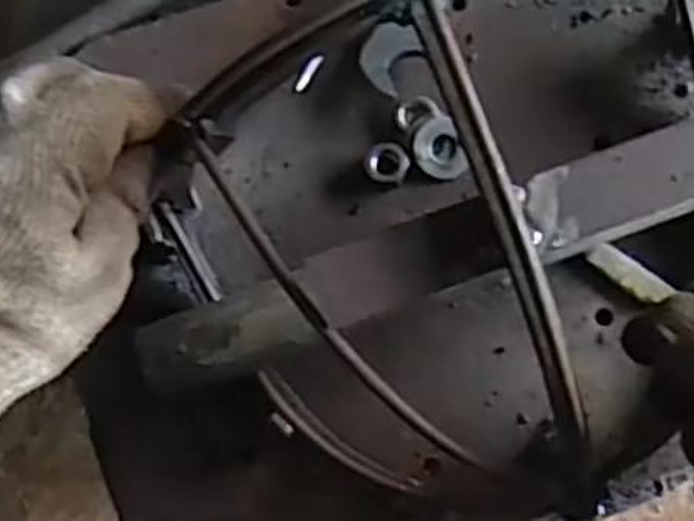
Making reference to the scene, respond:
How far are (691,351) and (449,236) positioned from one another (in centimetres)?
8.9

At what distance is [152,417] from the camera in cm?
39.2

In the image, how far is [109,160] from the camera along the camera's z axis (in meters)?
0.318

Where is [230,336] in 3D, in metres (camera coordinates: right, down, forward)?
(-0.045, 0.029, 0.355)

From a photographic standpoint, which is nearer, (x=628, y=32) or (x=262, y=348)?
(x=262, y=348)

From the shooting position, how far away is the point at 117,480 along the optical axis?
391 mm

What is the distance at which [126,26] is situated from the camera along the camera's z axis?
1.488 feet

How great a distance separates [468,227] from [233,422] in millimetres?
146

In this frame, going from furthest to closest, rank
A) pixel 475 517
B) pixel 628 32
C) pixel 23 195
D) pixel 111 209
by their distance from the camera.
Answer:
1. pixel 628 32
2. pixel 475 517
3. pixel 111 209
4. pixel 23 195

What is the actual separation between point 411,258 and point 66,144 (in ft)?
0.392

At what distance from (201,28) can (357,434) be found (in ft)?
0.687

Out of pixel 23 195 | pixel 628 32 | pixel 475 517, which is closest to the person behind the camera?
pixel 23 195

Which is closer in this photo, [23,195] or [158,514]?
[23,195]

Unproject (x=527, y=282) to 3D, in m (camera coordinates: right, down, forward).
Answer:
(0.058, 0.007, 0.293)

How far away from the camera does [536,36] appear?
1.402 feet

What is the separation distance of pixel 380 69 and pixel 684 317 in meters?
0.180

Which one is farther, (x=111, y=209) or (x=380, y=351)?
(x=380, y=351)

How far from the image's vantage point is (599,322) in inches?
15.49

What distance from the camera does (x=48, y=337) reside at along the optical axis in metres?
0.314

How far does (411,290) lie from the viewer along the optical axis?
30.8 centimetres

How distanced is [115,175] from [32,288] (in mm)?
55

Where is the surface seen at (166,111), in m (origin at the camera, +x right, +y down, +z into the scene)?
(-0.066, -0.055, 0.340)

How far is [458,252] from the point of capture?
30.8 cm
